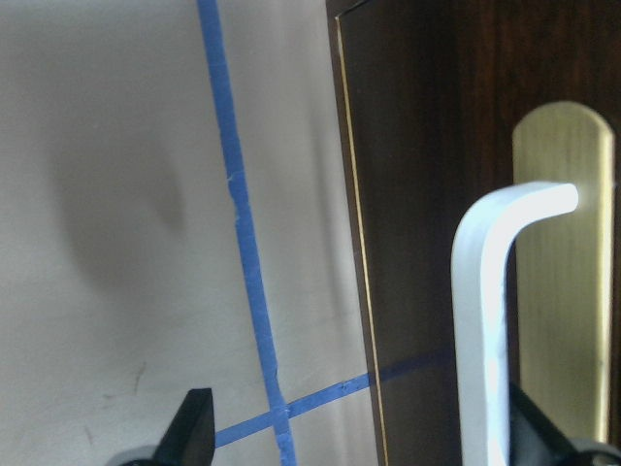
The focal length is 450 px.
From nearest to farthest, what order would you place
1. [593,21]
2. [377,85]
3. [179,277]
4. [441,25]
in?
[593,21], [441,25], [377,85], [179,277]

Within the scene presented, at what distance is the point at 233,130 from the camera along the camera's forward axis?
9.33 inches

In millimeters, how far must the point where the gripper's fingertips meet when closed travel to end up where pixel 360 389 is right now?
144

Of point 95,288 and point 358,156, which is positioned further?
point 358,156

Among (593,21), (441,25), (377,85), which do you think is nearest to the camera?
(593,21)

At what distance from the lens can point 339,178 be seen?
266 mm

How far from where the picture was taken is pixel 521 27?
0.440ft

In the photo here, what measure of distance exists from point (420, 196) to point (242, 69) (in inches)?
4.50

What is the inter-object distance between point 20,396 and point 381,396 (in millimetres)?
199

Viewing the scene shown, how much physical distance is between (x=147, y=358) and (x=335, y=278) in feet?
0.38

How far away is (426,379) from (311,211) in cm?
11.0

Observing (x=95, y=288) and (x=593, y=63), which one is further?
(x=95, y=288)

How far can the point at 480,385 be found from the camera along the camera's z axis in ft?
0.43

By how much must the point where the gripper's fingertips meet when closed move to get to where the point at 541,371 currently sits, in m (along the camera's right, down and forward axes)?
(0.059, -0.015, -0.019)

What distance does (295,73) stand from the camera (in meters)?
0.25

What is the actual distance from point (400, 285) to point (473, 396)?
102mm

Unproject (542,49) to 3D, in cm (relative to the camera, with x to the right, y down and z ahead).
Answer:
(6.6, -5.3, 12.9)

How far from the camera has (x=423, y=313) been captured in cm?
21.9

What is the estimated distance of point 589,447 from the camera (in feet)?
0.42

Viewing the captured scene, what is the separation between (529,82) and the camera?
0.441 feet

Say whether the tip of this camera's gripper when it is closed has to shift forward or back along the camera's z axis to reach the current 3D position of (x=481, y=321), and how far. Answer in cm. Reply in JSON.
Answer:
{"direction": "back", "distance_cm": 3.4}

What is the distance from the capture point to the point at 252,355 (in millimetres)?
262

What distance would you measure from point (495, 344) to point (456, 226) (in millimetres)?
64

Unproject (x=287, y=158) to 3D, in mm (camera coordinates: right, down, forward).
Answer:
(-14, -43, 251)

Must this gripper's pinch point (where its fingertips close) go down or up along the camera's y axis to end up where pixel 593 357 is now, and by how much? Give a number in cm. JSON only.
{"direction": "up", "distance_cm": 2.3}

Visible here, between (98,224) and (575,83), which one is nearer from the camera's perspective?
(575,83)

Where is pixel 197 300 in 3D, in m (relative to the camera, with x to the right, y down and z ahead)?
(-0.062, 0.035, 0.243)
